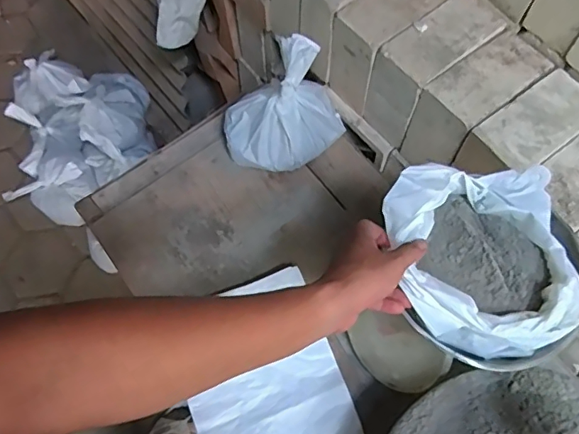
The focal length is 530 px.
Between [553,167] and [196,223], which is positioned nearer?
[553,167]

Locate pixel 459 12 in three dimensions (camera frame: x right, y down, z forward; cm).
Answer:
(29.2, -35.2, 90.3)

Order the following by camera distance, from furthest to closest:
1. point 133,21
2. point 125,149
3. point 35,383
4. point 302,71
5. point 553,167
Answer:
1. point 133,21
2. point 125,149
3. point 302,71
4. point 553,167
5. point 35,383

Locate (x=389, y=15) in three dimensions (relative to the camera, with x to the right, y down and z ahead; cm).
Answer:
(17.1, -34.4, 89.5)

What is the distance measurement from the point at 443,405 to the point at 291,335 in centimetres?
34.0

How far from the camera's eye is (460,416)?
0.672 meters

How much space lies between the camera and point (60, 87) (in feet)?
5.457

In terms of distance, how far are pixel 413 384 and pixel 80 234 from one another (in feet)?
3.847

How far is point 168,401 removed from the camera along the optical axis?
39.4 cm

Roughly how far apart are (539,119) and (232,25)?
783mm

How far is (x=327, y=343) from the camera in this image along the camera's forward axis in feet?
2.935

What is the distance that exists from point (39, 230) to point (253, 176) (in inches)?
36.18

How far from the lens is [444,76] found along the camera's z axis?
0.848 m

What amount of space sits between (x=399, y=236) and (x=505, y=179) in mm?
188

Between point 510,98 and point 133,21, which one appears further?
point 133,21

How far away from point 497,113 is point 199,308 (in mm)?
616

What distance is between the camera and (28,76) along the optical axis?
1.641 meters

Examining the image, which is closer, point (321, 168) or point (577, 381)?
point (577, 381)

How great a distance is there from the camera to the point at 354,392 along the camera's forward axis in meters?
0.865

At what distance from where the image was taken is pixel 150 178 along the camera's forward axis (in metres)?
1.026

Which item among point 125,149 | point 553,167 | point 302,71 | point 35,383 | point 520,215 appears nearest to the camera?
point 35,383

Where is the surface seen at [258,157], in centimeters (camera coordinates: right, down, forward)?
(-5.8, -11.2, 98.7)

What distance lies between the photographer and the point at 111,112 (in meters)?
1.533
